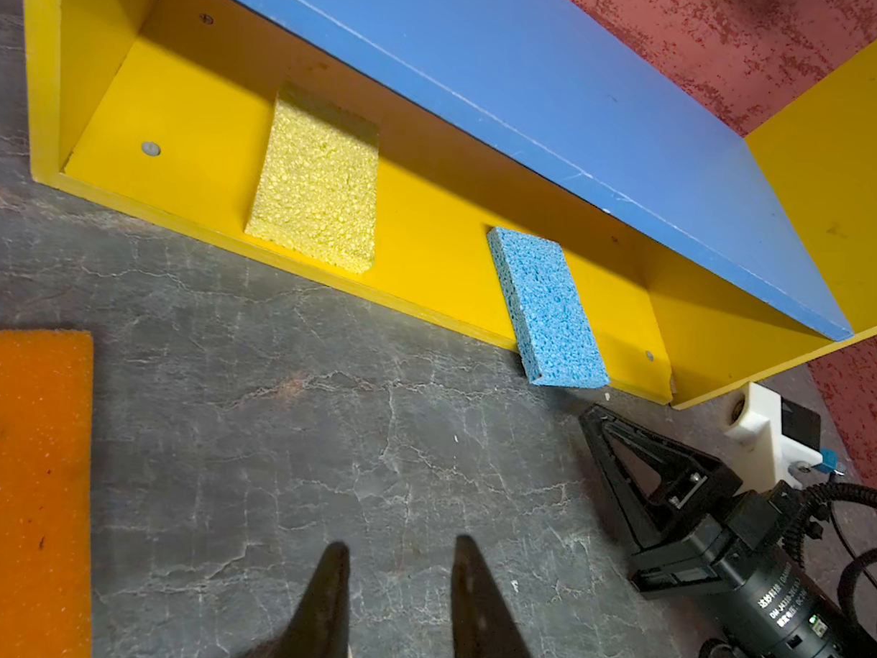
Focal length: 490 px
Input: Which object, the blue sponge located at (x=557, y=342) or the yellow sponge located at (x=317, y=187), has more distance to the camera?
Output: the blue sponge
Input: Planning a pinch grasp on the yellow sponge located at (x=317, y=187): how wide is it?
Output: ~7.4 centimeters
